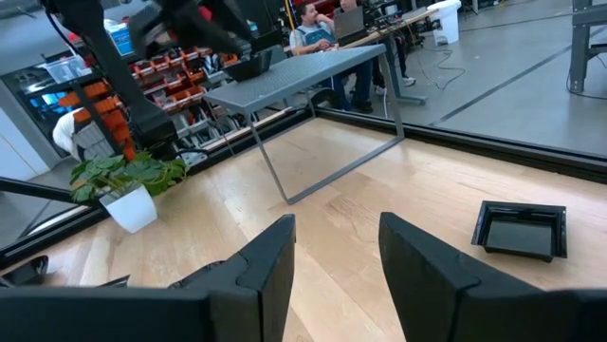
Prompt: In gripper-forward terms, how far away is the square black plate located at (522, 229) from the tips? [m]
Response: Around 0.136 m to go.

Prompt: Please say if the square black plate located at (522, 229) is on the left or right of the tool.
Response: Looks like right.

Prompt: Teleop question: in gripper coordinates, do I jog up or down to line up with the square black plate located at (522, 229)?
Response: Move the gripper down.

